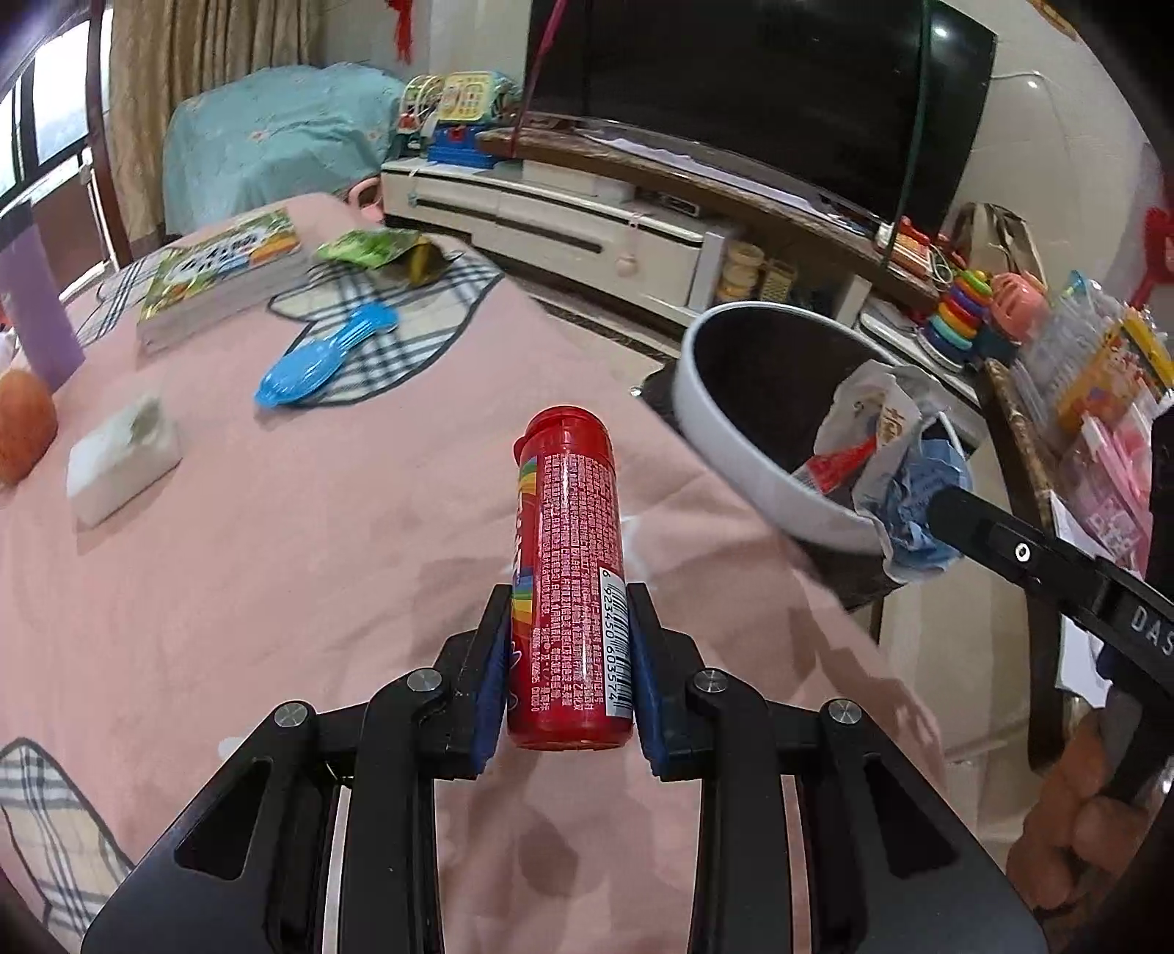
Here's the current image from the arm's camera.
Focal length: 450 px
Question: If the photo were rotated 180 degrees, which side would the book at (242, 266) end up on, right or left?
1. left
2. right
Answer: 2

Question: To stop the red candy tube from being pushed sideways into the book, which side of the red candy tube should a stopper go on, right or left, as the camera sees it?
1. left
2. right
Answer: 1

Question: A rope from the camera is just long enough to reach the book. Would it reach the red candy tube too?
1. no
2. yes
Answer: 2

